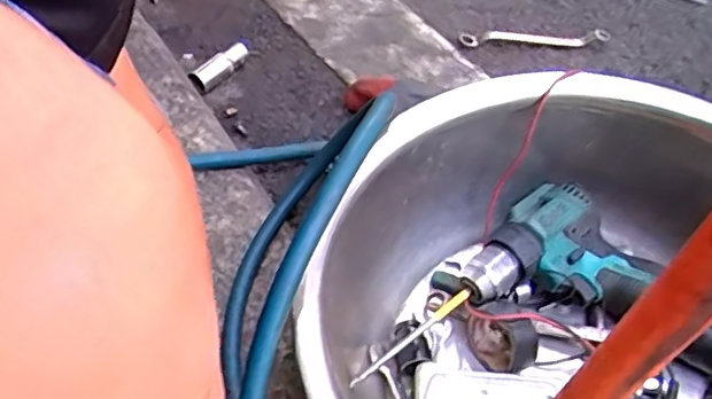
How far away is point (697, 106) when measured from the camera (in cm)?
53.2

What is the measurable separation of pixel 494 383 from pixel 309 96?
39.4cm

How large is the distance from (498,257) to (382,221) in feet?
0.33

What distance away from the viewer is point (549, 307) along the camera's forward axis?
0.59 meters

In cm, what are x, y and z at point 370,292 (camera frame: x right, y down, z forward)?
(1.3, 8.2, 58.2)

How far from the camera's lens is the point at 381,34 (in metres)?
0.83

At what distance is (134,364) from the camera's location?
0.10m

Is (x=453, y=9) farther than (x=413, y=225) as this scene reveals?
Yes

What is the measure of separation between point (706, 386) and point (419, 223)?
0.881 feet

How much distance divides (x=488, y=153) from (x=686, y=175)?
16.3 cm

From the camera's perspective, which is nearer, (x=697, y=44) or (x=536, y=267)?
(x=536, y=267)

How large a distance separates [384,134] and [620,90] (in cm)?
20.1

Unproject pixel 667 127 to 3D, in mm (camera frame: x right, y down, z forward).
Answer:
(259, -60, 554)

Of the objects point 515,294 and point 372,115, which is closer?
point 372,115

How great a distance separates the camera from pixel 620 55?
2.731ft

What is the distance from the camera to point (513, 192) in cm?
61.3

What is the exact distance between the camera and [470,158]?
599 millimetres

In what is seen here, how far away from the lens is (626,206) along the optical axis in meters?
0.59

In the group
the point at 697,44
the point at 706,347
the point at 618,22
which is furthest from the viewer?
the point at 618,22

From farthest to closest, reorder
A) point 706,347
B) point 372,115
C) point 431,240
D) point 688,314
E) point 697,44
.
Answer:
point 697,44 > point 431,240 > point 706,347 > point 372,115 > point 688,314

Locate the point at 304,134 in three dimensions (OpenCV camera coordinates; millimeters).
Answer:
(-55, -69, 712)

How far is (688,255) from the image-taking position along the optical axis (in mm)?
274

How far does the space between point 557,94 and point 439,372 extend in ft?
0.83
